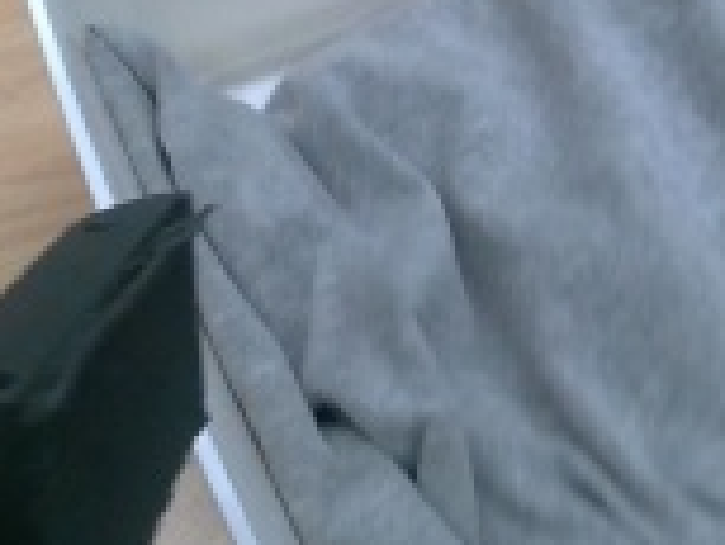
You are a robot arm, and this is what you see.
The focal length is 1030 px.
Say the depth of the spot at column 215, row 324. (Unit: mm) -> Its depth is about 184 mm.
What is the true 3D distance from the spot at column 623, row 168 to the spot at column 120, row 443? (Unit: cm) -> The distance is about 16.2 cm.
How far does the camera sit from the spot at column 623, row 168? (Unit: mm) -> 219 mm from the camera.
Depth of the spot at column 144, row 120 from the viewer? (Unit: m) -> Its depth is about 0.200 m.
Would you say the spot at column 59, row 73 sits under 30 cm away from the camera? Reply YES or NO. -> YES
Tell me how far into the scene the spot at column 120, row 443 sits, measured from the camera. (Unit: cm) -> It's roughly 8.0 cm from the lens.
